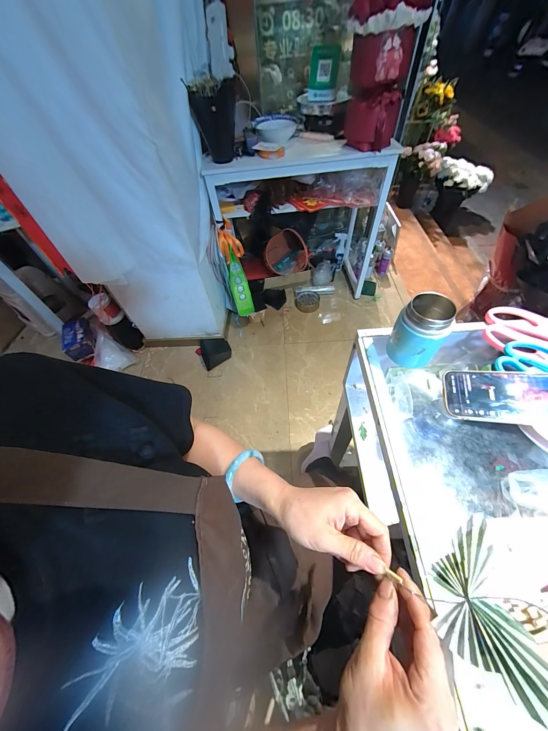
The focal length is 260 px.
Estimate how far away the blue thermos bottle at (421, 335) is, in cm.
39.7
